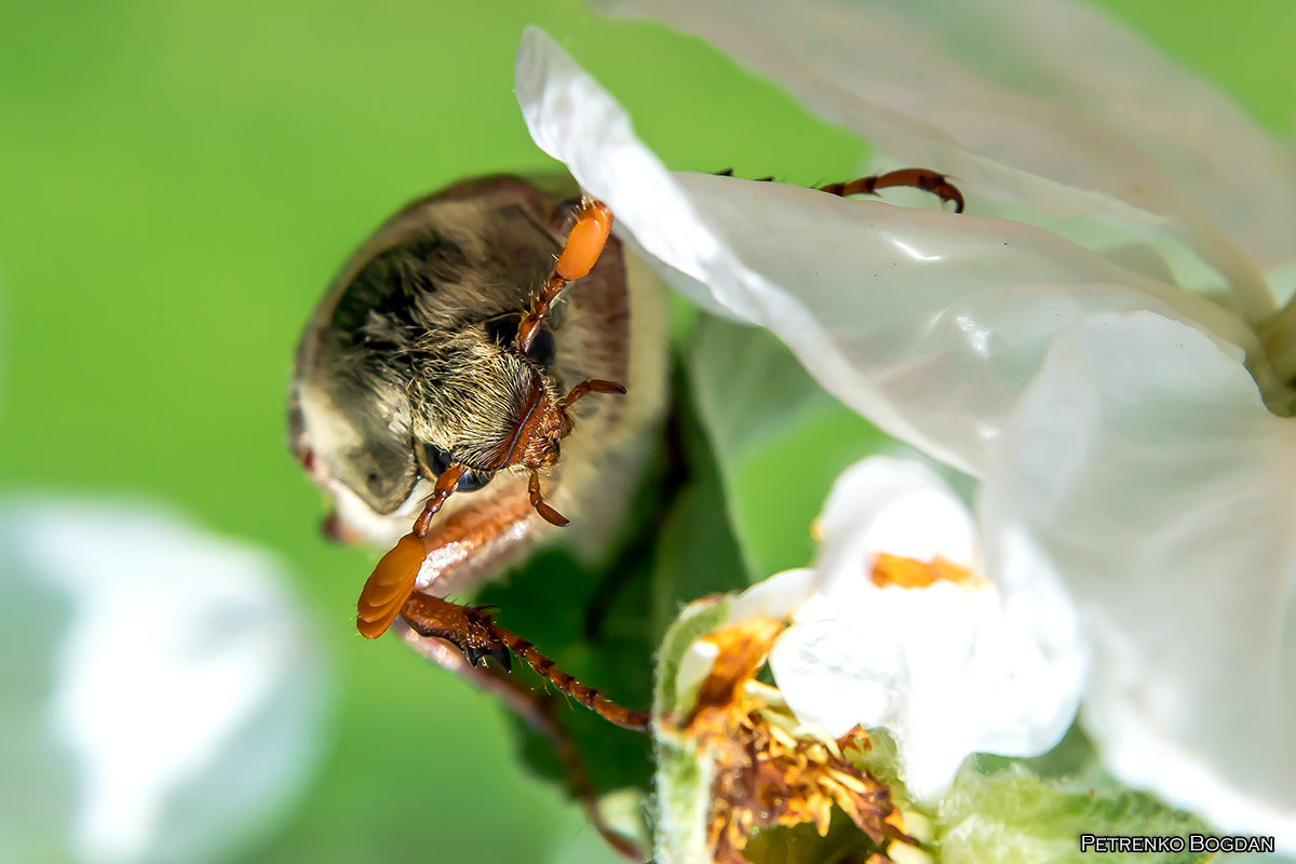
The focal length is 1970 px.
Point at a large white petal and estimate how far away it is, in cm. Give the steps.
Position in the image: (848, 271)
Opposite edges: (526, 121), (1252, 343)
Size in the image = √((1252 − 526)² + (343 − 121)²) = 759 px
Actual size ≈ 2.3 cm
Distance = focal length × actual size ÷ size in the image = 1970 × 2.3 ÷ 759 = 6.0 cm
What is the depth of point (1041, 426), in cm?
5.4
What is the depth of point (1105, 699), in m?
0.051
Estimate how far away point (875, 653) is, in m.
0.060
